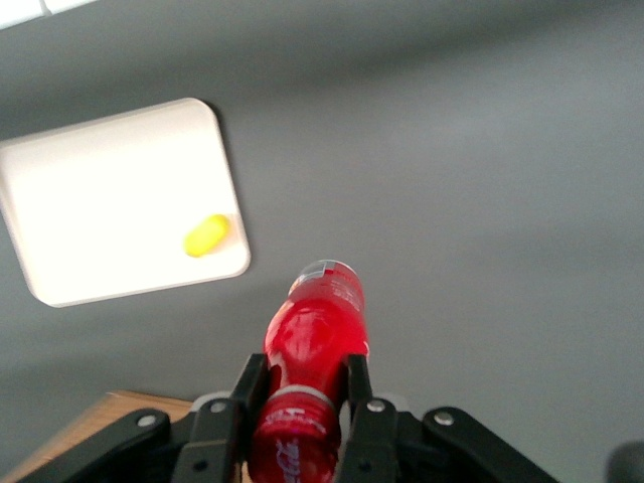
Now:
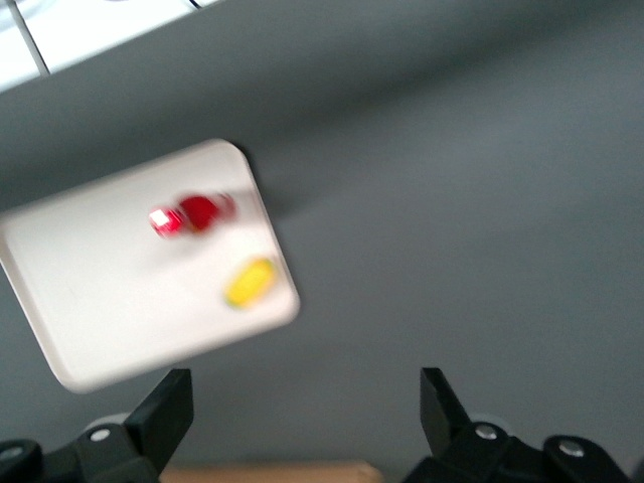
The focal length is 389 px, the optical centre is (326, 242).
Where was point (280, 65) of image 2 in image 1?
[260, 32]
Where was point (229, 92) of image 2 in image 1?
[210, 52]
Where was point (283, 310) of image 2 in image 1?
[233, 263]
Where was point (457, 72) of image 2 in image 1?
[433, 60]
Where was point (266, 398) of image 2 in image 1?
[212, 344]
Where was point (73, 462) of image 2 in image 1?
on the gripper
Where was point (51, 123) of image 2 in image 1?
[47, 61]
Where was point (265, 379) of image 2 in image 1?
[213, 326]
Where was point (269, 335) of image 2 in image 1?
[221, 287]
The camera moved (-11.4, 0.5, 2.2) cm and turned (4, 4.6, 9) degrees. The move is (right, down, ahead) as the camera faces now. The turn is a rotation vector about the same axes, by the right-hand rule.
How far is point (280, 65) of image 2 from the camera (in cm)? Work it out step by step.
Same point in image 1: (260, 32)
Lens distortion: small
With the camera's turn undone = (260, 32) rotated by (-4, -4.6, -9) degrees = (200, 77)
Shift in x = 200 − 280 = -80 px
Pixels from centre = 200 − 326 = -126 px
Depth = (focal length × move right − pixels from centre × move ahead) ÷ shift = (389 × (-11.4) − (-126) × 2.2) ÷ (-80) = (-4434.6 − (-277.2)) ÷ (-80) = -4157.4 ÷ (-80) = 52.0 cm
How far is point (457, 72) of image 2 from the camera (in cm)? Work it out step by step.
Same point in image 1: (433, 60)
Lens distortion: small
With the camera's turn undone = (433, 60) rotated by (-4, -4.6, -9) degrees = (371, 83)
Shift in x = 371 − 457 = -86 px
Pixels from centre = 371 − 326 = 45 px
Depth = (focal length × move right − pixels from centre × move ahead) ÷ shift = (389 × (-11.4) − 45 × 2.2) ÷ (-86) = (-4434.6 − 99) ÷ (-86) = -4533.6 ÷ (-86) = 52.7 cm
